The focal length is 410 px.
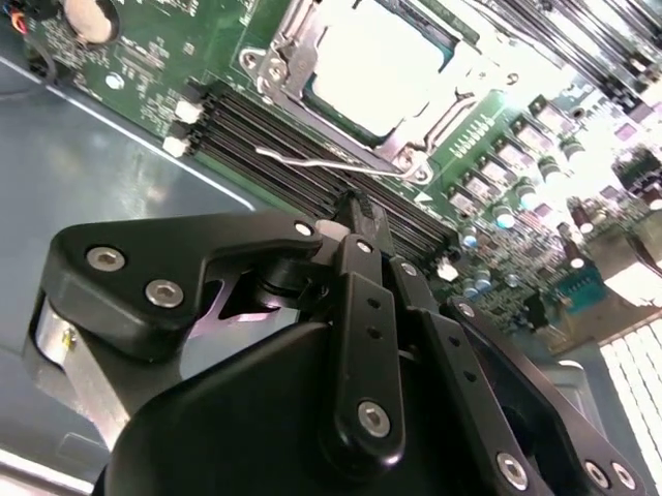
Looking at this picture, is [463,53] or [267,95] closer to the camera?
[463,53]

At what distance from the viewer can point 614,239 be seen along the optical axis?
0.642 ft

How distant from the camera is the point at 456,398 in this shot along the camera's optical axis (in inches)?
3.09

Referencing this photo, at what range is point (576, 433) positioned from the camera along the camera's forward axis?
3.48 inches

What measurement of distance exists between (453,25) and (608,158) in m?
0.092

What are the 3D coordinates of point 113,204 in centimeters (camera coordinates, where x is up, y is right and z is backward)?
(1.8, -9.3, -17.5)

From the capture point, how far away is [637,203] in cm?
19.0

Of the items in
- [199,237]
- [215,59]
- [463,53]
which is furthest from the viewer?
[215,59]

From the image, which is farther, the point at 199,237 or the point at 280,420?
the point at 199,237

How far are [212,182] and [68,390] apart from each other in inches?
5.92

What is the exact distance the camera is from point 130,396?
0.065m

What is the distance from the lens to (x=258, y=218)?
4.33 inches

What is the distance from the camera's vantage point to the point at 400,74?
0.539 ft

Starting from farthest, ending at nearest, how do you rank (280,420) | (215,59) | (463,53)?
1. (215,59)
2. (463,53)
3. (280,420)

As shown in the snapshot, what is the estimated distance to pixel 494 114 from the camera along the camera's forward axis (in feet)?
0.575

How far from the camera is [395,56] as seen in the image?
0.526 ft

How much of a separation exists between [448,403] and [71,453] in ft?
0.332

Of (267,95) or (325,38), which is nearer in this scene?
(325,38)

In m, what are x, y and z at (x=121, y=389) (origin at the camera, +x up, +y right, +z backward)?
(-0.023, -0.034, -0.066)

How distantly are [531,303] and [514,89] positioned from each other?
0.125 m

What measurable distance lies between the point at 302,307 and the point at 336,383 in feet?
0.157

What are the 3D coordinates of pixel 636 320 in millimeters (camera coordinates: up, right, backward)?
(-36, 145, -191)
